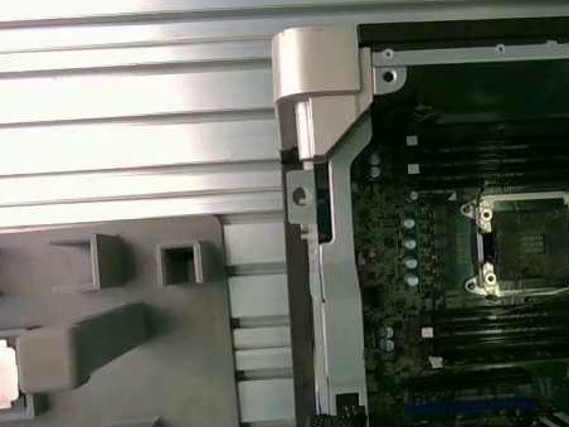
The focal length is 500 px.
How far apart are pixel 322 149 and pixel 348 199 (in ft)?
0.087

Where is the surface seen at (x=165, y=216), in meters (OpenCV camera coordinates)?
(-0.090, 0.002, 0.385)

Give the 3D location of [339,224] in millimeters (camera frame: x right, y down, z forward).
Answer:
(25, 5, 227)

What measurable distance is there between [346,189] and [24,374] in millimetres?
174

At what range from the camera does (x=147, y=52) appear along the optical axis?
1.300ft

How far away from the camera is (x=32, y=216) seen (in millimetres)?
387

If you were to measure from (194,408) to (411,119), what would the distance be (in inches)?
10.37

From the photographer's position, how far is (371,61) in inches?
8.65

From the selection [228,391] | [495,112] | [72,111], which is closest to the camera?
[495,112]

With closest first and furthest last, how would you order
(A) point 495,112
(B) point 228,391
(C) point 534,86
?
(C) point 534,86 → (A) point 495,112 → (B) point 228,391

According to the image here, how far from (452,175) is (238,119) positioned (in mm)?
167

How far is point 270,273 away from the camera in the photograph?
381 millimetres

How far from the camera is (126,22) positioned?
15.70 inches

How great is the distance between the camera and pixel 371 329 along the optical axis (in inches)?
13.98

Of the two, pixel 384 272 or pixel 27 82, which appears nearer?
pixel 384 272

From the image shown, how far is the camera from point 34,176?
391 mm

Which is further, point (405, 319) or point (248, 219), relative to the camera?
point (248, 219)

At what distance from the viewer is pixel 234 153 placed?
38.8 centimetres

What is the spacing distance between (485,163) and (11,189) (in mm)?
358

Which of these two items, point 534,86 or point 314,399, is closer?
point 534,86

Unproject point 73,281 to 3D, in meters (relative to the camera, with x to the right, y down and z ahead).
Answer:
(-0.158, 0.051, 0.376)

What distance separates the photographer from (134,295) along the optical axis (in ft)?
1.230

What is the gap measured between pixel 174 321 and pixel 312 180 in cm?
19.7
